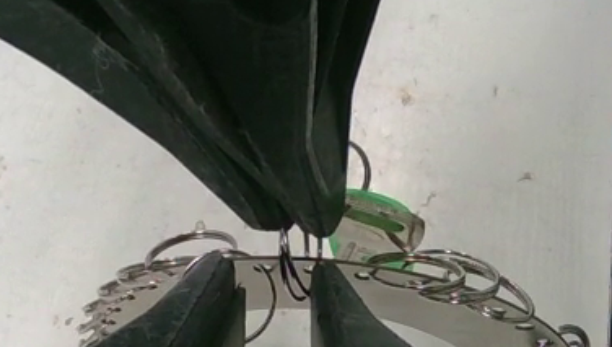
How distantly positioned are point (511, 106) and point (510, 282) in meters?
0.096

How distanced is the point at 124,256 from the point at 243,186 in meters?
0.214

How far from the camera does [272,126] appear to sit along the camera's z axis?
10.5 centimetres

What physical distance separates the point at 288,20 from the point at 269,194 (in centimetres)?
5.6

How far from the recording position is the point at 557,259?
293 mm

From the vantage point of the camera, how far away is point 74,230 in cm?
33.5

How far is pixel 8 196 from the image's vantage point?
35.3cm

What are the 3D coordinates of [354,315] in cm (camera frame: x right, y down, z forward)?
(0.7, 2.1, 10.5)

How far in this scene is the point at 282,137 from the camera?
0.352ft

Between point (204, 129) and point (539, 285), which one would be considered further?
point (539, 285)

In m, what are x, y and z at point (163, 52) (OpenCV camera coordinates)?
(-0.017, -0.014, 0.084)

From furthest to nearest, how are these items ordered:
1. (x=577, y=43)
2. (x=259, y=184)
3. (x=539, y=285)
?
(x=577, y=43)
(x=539, y=285)
(x=259, y=184)

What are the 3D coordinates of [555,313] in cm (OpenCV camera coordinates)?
(10.0, 5.6, 28.1)

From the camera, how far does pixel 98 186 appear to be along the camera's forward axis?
1.137 ft

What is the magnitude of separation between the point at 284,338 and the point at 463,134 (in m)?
0.127

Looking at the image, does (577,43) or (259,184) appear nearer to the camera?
(259,184)

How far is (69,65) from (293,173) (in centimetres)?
4.0

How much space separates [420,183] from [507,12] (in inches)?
4.45

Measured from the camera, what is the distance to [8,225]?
1.124 ft

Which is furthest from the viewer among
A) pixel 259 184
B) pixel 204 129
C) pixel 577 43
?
pixel 577 43

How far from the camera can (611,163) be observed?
31.4cm

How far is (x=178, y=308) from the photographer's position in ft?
0.352
